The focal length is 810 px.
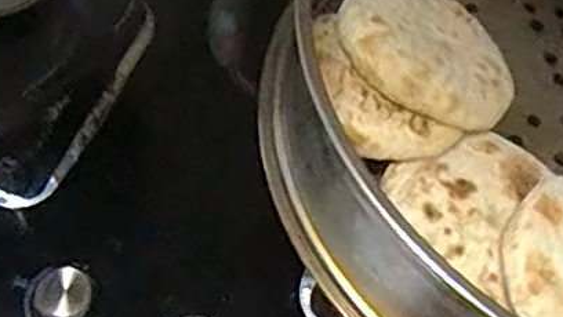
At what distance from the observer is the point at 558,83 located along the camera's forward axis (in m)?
0.524

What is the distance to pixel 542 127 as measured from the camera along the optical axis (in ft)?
1.658

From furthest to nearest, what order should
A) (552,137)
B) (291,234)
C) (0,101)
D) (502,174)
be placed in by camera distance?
(0,101), (552,137), (502,174), (291,234)

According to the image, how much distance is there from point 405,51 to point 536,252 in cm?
12.0

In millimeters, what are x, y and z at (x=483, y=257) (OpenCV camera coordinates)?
(100, 50, 424)

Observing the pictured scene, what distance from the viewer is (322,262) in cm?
40.0

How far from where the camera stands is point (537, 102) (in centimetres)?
51.4

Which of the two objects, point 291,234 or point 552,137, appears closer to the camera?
point 291,234

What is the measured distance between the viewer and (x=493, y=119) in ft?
1.477

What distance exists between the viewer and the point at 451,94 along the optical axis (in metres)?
0.436

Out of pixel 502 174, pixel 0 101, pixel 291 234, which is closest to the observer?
pixel 291 234

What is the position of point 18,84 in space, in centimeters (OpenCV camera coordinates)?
(-19.9, -5.6, 59.9)

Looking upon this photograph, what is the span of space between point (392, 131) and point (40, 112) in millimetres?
299

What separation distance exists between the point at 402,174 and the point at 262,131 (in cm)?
7.7

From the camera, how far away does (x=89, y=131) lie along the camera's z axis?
0.633 metres

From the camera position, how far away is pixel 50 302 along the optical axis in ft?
1.784

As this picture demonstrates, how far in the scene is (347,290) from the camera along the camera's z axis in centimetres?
39.8

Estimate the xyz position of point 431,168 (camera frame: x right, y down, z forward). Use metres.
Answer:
(0.078, 0.006, 0.441)

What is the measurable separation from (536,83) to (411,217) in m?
0.150

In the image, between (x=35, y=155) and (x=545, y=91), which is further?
(x=35, y=155)

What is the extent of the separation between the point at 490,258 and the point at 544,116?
12.5 cm

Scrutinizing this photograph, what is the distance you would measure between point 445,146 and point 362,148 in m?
0.048
